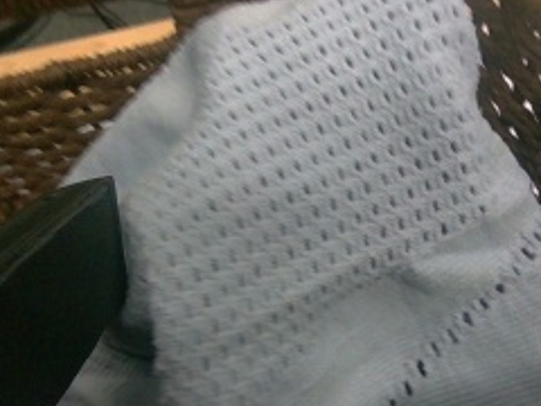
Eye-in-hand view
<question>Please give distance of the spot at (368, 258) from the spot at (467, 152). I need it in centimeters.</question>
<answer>about 2.4 centimeters</answer>
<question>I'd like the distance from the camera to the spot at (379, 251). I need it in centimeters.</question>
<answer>about 8.1 centimeters</answer>
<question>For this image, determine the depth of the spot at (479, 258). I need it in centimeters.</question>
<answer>about 8.2 centimeters</answer>
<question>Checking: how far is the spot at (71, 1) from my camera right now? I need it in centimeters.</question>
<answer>about 15.7 centimeters</answer>
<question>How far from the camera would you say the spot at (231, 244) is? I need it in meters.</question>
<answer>about 0.079 meters</answer>
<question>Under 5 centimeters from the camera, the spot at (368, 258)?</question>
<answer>nope</answer>
